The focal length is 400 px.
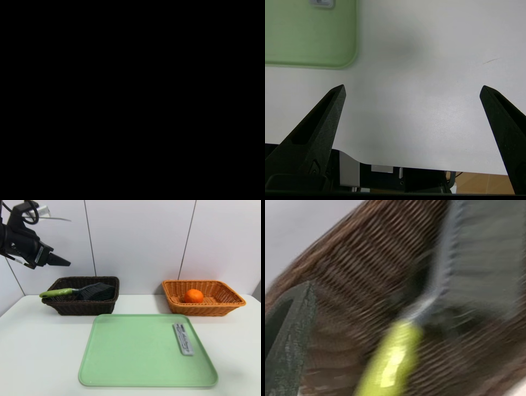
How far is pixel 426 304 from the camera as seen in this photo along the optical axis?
0.316 metres

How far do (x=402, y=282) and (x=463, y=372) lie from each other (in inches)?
4.70

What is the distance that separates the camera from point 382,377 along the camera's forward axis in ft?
0.956

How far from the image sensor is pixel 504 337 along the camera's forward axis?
0.373 m

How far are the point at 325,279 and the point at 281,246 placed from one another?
0.180 feet

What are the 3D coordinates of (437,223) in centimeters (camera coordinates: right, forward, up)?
(4.4, 41.0, 7.6)

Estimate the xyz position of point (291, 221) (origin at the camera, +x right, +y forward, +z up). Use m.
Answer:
(-0.083, 0.331, 0.061)

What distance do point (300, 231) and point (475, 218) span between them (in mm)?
149

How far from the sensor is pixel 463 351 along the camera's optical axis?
384mm

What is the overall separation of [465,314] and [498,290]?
0.089 metres

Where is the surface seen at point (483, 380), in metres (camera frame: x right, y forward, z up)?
(0.065, 0.290, -0.061)

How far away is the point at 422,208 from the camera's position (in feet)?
1.271

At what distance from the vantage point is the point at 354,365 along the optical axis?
403 mm

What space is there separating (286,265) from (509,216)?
0.652ft

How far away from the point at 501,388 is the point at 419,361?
130 millimetres

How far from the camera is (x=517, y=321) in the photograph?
374 millimetres

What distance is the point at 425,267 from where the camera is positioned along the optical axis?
0.418m

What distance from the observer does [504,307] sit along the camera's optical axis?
304 millimetres
